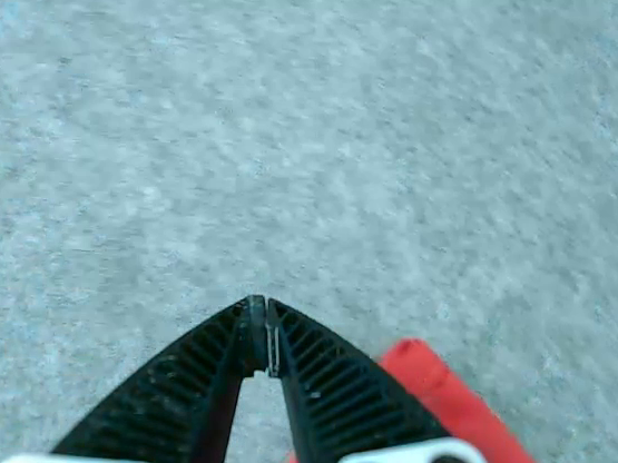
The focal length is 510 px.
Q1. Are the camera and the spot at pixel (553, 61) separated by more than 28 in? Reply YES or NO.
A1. NO.

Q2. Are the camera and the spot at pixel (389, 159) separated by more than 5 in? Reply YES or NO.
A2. YES.

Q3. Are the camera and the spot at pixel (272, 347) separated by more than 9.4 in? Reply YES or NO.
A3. NO.

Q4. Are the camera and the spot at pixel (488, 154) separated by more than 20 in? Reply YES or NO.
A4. NO.

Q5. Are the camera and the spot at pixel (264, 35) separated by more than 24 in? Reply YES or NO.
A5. NO.

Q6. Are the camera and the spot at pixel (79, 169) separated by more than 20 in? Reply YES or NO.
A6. NO.

